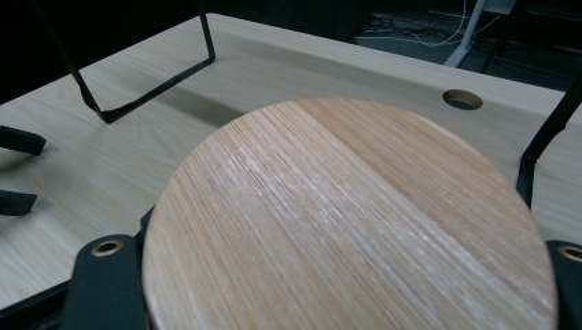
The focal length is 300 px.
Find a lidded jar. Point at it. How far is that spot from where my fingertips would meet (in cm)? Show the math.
Where the fingertips would meet: at (314, 182), depth ≈ 11.2 cm
Lidded jar: at (350, 220), depth ≈ 6.7 cm
Ahead = object depth − fingertip depth = 6.7 − 11.2 = -4.5 cm
Right of the fingertips ≈ 0.5 cm
Down from the fingertips ≈ 0.6 cm
Total distance = √(ahead² + right² + down²) = √((-4.5)² + 0.5² + 0.6²) = 4.6 cm
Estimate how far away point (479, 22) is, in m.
1.705
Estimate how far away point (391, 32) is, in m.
2.033
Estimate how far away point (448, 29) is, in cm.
197.8
